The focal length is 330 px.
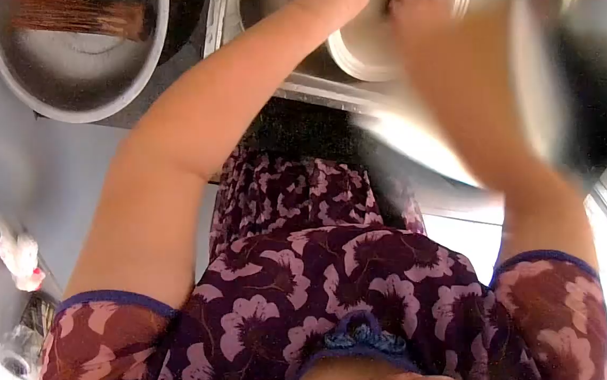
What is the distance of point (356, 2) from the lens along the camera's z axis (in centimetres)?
29.6

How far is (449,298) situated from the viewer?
198 mm

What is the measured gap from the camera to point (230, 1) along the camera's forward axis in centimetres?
34.5

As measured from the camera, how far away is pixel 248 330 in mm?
188

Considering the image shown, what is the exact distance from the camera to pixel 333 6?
0.934 ft

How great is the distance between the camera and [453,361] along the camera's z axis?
0.162 m

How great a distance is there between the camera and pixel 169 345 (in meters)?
0.158

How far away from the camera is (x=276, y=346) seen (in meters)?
0.190

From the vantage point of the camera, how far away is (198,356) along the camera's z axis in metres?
0.160
